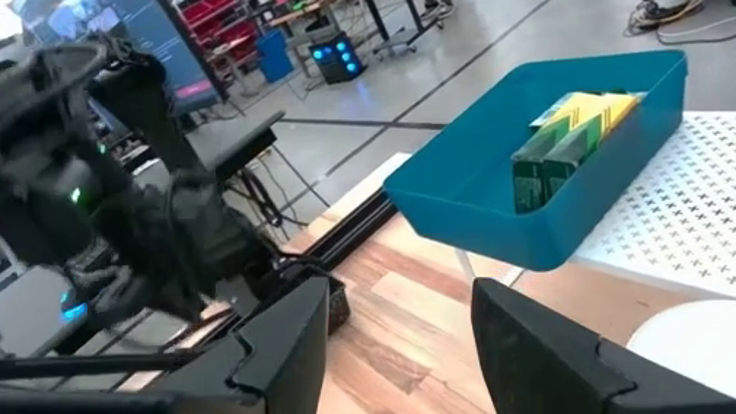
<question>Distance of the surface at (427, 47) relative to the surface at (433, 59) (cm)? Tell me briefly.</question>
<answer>Measured point to point, the surface at (433, 59) and the surface at (427, 47) are 47.6 cm apart.</answer>
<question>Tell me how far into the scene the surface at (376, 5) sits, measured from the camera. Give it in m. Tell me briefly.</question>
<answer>The depth of the surface at (376, 5) is 5.633 m.</answer>
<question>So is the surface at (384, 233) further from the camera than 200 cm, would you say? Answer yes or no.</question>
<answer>No.</answer>
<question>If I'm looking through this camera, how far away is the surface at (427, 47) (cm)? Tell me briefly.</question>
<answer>The surface at (427, 47) is at a depth of 511.1 cm.</answer>
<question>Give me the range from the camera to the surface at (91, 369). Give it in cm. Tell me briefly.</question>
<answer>From where the picture was taken, the surface at (91, 369) is about 59.6 cm away.</answer>
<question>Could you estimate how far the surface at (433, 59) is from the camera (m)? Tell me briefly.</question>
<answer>The z-distance from the camera to the surface at (433, 59) is 4.706 m.</answer>
